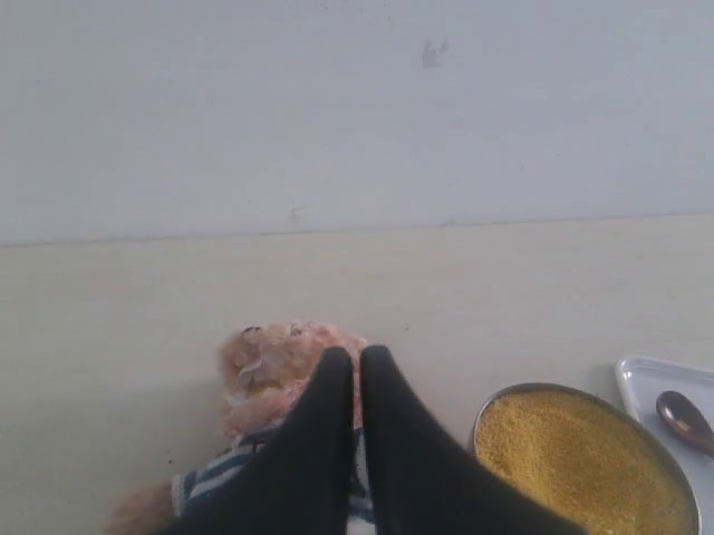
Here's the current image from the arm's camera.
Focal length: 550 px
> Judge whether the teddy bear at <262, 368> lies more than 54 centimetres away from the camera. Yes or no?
No
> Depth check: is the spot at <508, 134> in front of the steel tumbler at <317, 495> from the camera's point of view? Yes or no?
Not visible
